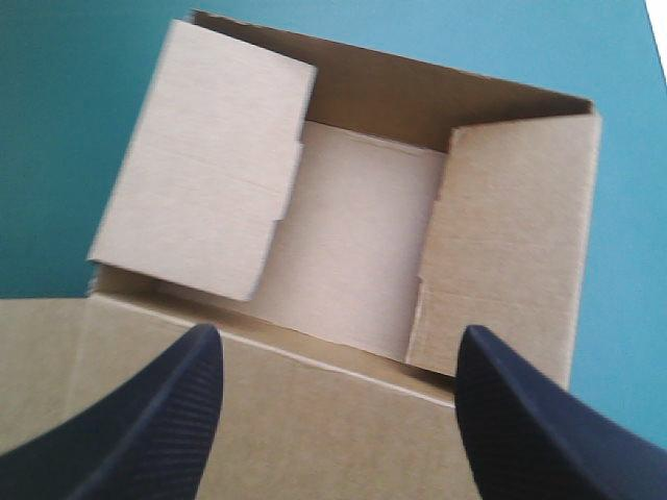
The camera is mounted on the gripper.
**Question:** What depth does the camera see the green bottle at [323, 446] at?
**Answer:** There isn't a green bottle in this view.

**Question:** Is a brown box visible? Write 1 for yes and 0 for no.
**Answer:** 1

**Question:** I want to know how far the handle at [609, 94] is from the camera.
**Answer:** I can't find the handle in this picture.

